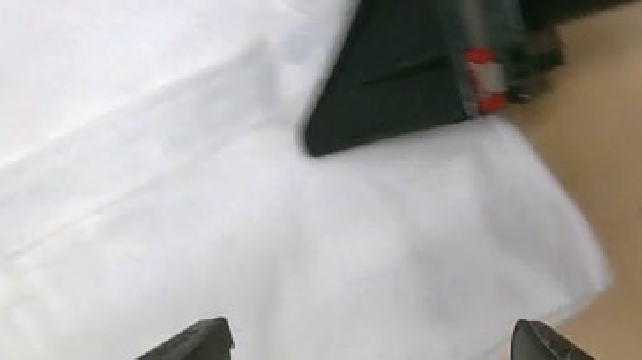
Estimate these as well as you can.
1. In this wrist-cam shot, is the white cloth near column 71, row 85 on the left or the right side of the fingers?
left
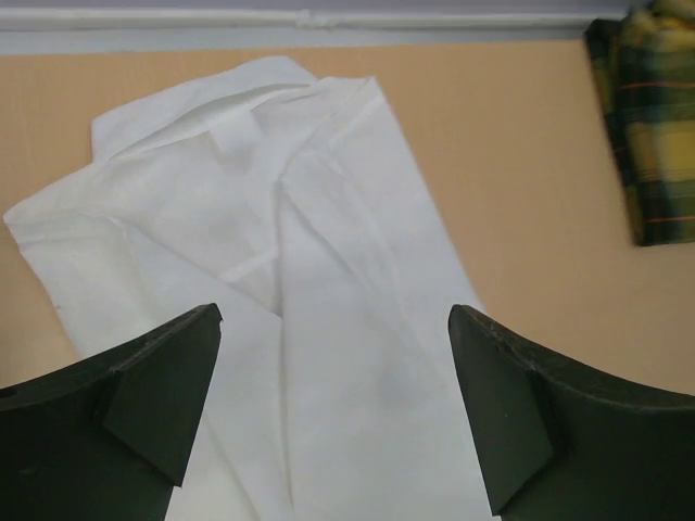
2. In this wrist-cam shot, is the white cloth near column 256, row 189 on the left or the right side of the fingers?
left
